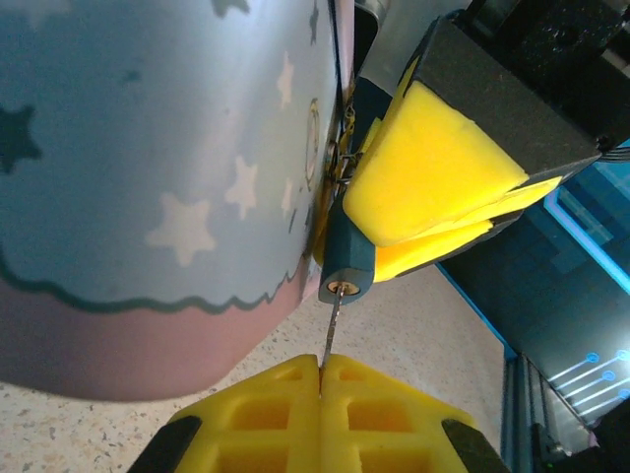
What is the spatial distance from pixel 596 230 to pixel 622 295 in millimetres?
114

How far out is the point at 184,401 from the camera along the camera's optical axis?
205 millimetres

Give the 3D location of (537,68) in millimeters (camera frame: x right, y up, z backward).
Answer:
(70, 53, -120)

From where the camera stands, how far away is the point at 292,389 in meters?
0.074

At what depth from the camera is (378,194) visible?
0.092 meters

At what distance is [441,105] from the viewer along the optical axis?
0.092m

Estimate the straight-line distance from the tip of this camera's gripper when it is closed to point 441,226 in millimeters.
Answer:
49

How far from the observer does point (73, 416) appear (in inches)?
6.49

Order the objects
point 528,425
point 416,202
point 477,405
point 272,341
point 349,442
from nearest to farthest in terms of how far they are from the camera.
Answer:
1. point 349,442
2. point 416,202
3. point 272,341
4. point 477,405
5. point 528,425

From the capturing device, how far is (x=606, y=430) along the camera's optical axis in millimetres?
387

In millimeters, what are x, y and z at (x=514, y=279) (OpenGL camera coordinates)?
(365, -79, -696)

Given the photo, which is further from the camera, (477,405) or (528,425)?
(528,425)

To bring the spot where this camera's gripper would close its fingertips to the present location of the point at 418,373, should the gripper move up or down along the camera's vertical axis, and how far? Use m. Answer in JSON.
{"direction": "down", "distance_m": 0.108}

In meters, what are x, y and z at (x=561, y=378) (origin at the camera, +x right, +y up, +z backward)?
(0.439, -0.254, -0.675)

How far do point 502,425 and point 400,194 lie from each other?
0.479m

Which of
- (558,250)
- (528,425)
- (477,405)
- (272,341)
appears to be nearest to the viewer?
(272,341)

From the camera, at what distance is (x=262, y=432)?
0.061m

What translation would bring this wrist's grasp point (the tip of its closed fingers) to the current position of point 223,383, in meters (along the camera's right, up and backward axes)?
(-0.056, -0.054, -0.135)

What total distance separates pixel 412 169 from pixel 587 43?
72 millimetres

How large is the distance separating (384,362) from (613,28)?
1.032 feet

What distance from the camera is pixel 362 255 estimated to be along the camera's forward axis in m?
0.091

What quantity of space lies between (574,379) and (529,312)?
0.134m

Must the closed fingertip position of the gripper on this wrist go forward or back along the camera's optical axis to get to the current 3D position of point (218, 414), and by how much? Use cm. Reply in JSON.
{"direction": "back", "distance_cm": 2.8}

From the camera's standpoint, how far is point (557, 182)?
0.110 meters

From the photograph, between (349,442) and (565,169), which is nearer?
(349,442)

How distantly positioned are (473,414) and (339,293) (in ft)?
1.322
